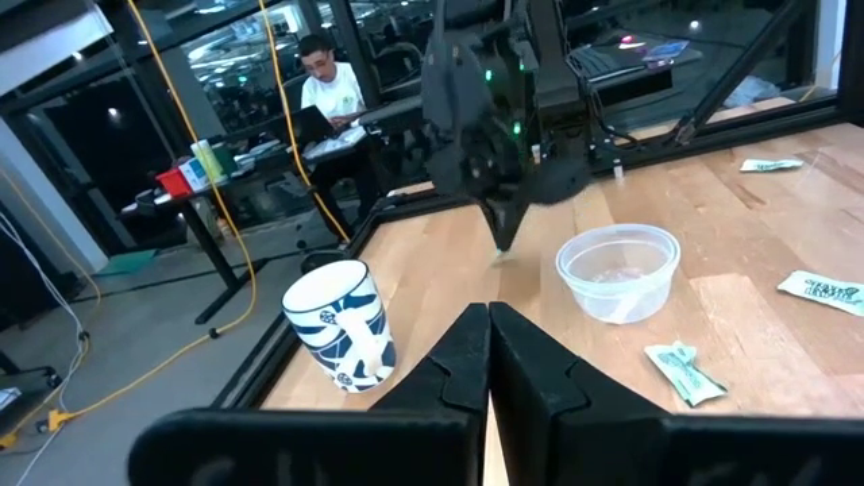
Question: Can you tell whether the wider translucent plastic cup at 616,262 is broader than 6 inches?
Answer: nope

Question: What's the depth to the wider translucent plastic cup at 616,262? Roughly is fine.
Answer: It's about 44 centimetres away.

